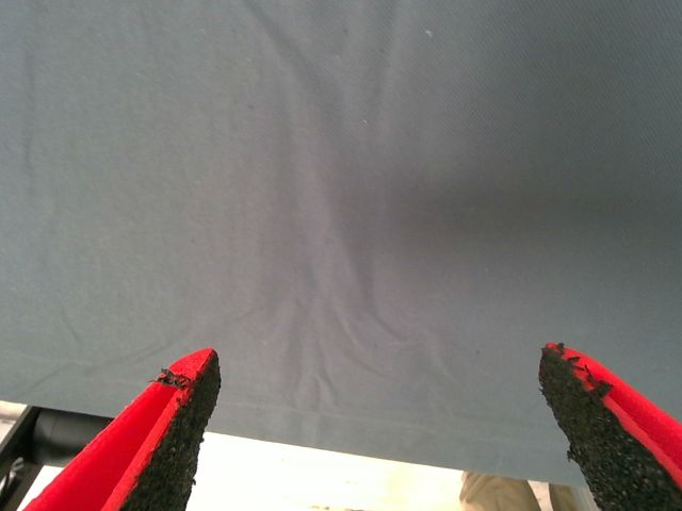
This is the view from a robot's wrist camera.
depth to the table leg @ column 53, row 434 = 0.586 m
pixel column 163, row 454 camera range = 0.068 m
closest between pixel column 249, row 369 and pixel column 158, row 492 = Pixel column 158, row 492
